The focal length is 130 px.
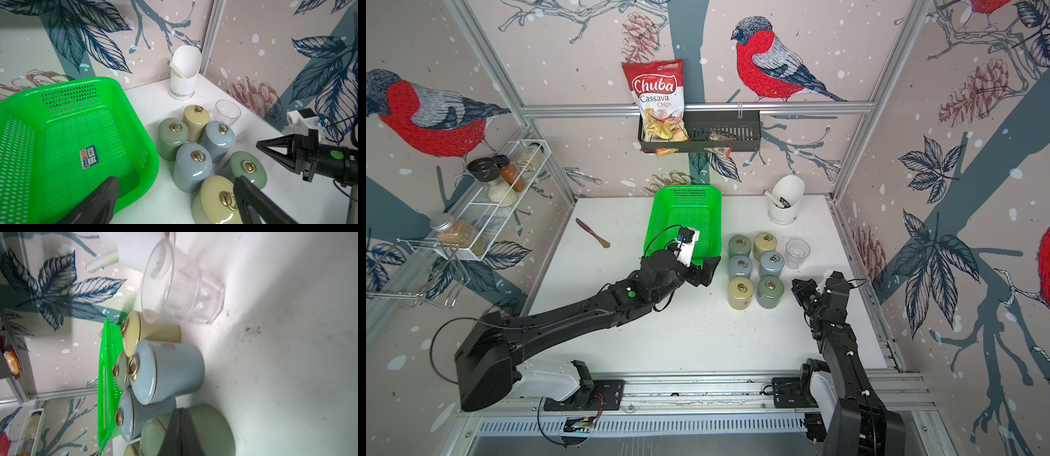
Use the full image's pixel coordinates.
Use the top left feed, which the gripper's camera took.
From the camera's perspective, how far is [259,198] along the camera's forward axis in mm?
71

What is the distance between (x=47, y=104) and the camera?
36.3 centimetres

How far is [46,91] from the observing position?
0.349m

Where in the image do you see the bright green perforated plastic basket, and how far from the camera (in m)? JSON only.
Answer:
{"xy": [77, 126], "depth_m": 0.383}

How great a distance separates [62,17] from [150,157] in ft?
1.468

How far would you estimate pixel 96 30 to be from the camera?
42.1 centimetres

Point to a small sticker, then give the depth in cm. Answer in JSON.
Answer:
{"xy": [88, 157], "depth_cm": 32.4}

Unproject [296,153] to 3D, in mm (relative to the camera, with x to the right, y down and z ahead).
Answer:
(241, 84, 253)

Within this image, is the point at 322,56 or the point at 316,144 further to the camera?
the point at 322,56

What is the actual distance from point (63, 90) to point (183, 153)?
0.388 meters

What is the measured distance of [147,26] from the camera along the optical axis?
0.511 m

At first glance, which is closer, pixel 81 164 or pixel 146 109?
pixel 81 164

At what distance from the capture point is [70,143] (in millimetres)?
342

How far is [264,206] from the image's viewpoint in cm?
6.6

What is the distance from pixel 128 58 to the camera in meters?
0.536

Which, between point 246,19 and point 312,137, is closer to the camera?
point 312,137

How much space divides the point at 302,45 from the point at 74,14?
2.405 ft

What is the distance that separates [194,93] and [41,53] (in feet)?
1.791

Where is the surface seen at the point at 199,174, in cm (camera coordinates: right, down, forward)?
(4.6, 12.1, 25.0)
